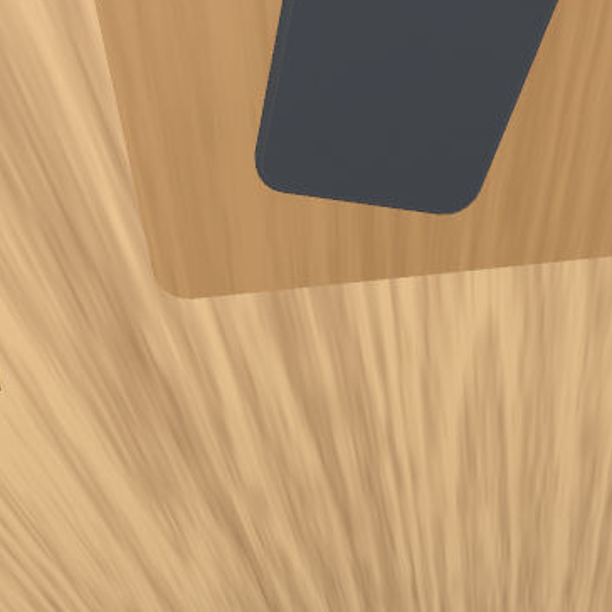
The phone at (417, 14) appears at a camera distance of 170 millimeters.
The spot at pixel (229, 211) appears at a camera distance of 205 millimeters.
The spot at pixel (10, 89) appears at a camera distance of 176 millimeters.
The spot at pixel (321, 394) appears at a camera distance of 256 millimeters.
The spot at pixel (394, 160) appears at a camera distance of 193 millimeters.
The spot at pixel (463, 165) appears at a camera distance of 196 millimeters.
